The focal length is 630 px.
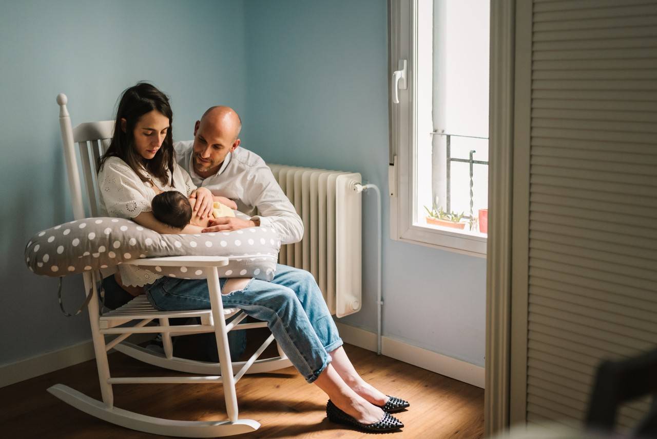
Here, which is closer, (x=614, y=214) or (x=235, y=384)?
(x=614, y=214)

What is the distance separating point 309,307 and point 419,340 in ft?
2.07

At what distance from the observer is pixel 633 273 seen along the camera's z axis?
4.57 feet

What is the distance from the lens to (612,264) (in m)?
1.43

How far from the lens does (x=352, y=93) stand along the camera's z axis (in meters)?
2.57

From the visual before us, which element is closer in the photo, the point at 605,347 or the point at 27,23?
the point at 605,347

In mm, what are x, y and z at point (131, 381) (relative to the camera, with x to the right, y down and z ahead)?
(-634, 518, 2010)

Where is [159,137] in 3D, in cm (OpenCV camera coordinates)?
(-55, -27, 203)

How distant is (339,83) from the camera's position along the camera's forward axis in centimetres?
261

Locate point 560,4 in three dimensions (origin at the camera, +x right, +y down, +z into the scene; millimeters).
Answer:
(531, -492, 1434)

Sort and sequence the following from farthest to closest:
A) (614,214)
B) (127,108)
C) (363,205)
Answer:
(363,205), (127,108), (614,214)

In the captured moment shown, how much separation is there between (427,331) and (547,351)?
35.9 inches

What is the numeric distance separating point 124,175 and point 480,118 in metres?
1.22

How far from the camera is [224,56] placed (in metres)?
2.87

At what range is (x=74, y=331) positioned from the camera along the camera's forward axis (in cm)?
251

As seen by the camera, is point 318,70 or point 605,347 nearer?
point 605,347

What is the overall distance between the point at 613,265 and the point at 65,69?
6.54ft

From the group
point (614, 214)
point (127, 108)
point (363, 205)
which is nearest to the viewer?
point (614, 214)

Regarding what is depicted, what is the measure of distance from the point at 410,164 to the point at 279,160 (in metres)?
0.76

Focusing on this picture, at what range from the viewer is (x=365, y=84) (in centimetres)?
251

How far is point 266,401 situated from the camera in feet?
7.23

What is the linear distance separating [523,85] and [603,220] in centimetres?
37

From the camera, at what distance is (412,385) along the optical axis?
2326 millimetres
